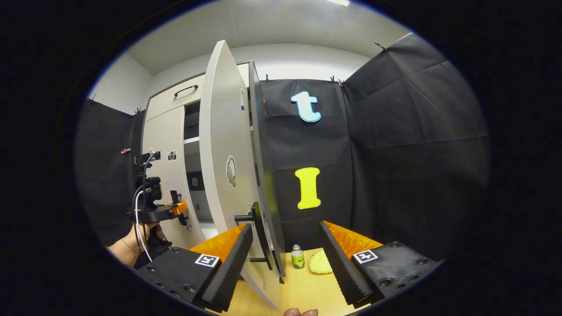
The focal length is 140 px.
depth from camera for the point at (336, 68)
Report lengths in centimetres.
It's 99.2 cm away.

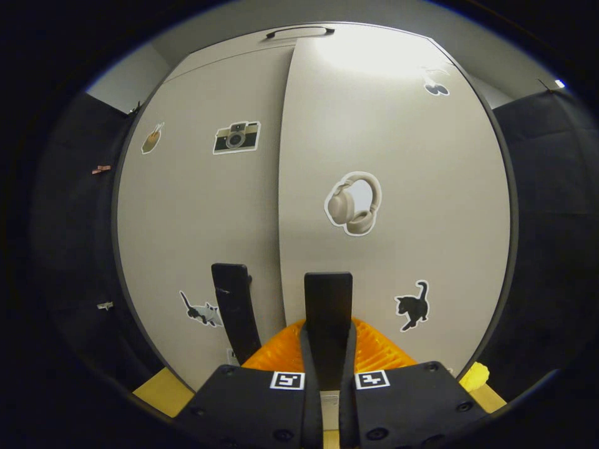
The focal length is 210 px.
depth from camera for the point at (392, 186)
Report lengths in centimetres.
It's 15.0 cm away.

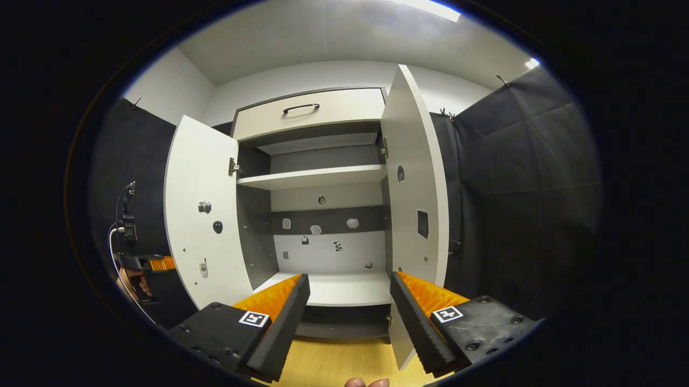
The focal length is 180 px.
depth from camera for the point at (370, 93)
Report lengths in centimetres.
It's 46.3 cm away.

